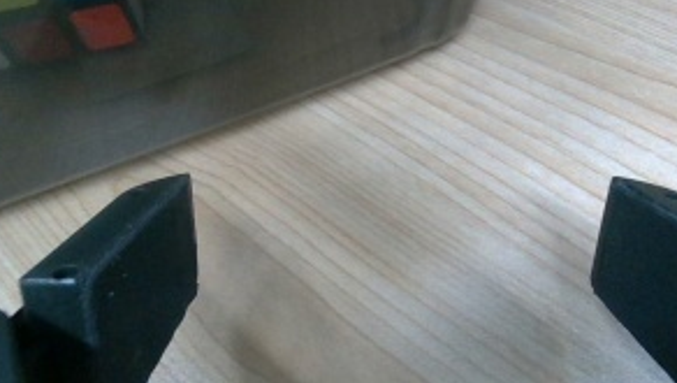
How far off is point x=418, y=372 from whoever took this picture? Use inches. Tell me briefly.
The estimated depth of point x=418, y=372 from the camera is 4.2 in.
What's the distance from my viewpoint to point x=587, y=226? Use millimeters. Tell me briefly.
Measured from the camera, point x=587, y=226 is 124 mm away.
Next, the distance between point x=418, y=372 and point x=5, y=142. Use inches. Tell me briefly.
The straight-line distance between point x=418, y=372 and point x=5, y=142 is 4.1 in.
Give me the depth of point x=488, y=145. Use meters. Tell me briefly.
The distance between the lens and point x=488, y=145 is 0.139 m.
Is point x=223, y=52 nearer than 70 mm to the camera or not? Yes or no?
no
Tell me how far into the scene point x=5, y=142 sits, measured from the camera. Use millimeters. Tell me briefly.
Looking through the camera, point x=5, y=142 is about 114 mm away.
